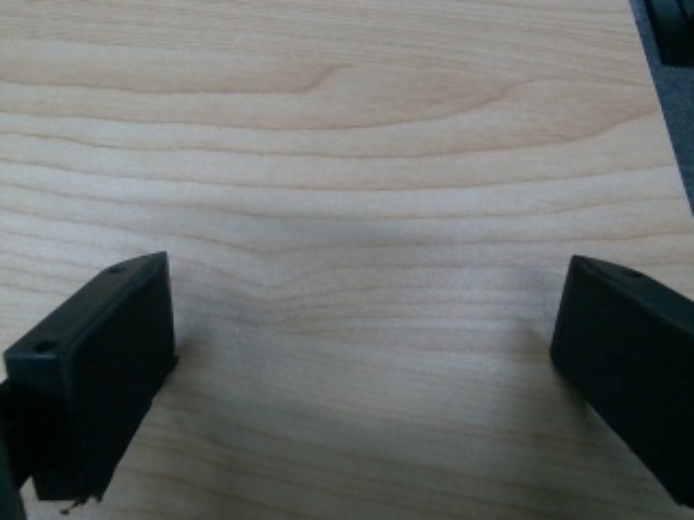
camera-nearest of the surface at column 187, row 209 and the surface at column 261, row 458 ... surface at column 261, row 458
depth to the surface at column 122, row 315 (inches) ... 2.7
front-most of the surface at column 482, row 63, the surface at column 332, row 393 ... surface at column 332, row 393
